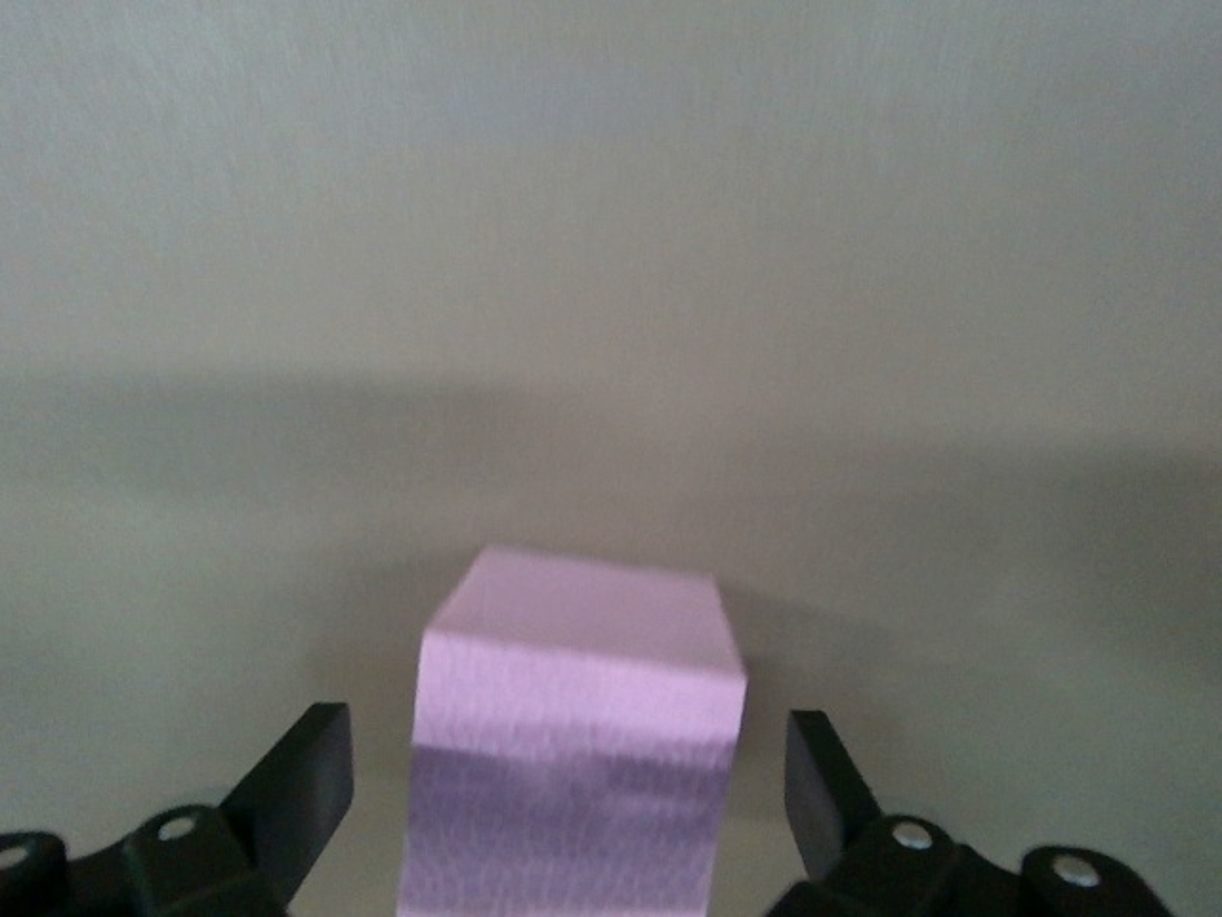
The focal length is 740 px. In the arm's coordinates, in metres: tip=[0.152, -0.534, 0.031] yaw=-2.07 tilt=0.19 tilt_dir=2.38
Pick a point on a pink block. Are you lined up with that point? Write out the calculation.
Pink block: at (575, 747)
Spot straight below the gripper: (570, 746)
Gap right in the picture: about 0.004 m
Gap up in the picture: about 0.022 m
Picture right, in the arm's axes = (cos(yaw), sin(yaw)) = (cos(-2.07), sin(-2.07)) = (-0.479, -0.878)
Picture up, in the arm's axes = (-sin(yaw), cos(yaw)) = (0.878, -0.479)
Move = gap right * picture right + gap up * picture up = 0.004 * (-0.479, -0.878) + 0.022 * (0.878, -0.479) = (0.017, -0.014) m
New position = tip + move = (0.152, -0.534) + (0.017, -0.014) = (0.169, -0.548) m
Distance to move = sqrt(0.017^2 + (-0.014)^2) = 0.022 m
Lined up (within 0.02 m)? 0.022 >= 0.02, so no
